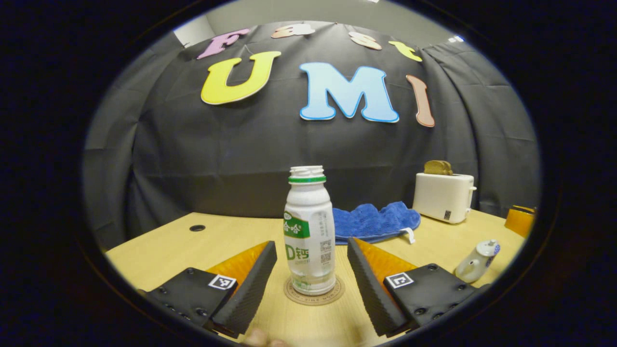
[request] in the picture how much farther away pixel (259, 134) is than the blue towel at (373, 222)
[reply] 138 millimetres
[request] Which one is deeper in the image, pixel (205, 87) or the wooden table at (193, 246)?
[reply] Pixel (205, 87)
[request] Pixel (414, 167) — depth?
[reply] 533 millimetres
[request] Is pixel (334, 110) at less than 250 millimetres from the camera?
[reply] No
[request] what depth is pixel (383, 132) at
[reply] 512 millimetres
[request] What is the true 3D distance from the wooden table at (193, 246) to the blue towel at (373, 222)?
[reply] 474 millimetres
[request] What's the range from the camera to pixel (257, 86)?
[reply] 481 millimetres
